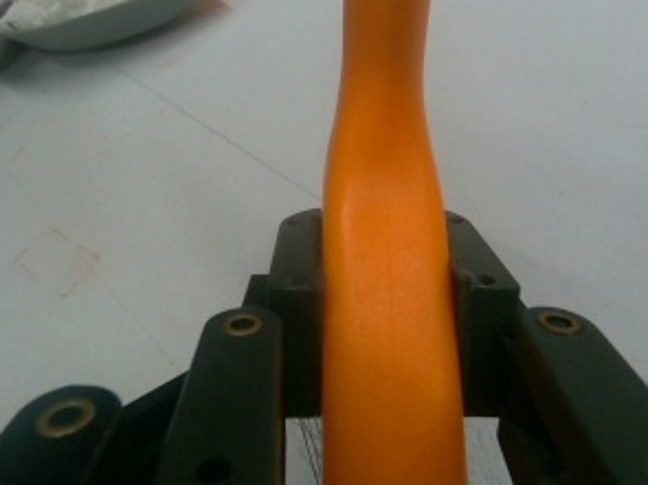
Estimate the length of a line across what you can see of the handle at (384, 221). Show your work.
Physical span ≈ 2.3 cm
Endpoints: (322, 224), (444, 220)
Span in pixels = √((444 − 322)² + (224 − 220)²) = 122 px
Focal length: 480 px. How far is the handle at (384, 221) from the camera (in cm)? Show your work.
Distance from the camera = focal length × physical span ÷ span in pixels = 480 × 2.3 ÷ 122 = 9.0 cm
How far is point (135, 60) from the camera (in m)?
0.311
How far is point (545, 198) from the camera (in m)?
0.194
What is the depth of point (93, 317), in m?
0.206
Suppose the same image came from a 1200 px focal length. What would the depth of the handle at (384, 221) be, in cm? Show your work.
Distance from the camera = focal length × physical span ÷ span in pixels = 1200 × 2.3 ÷ 122 = 22.6 cm
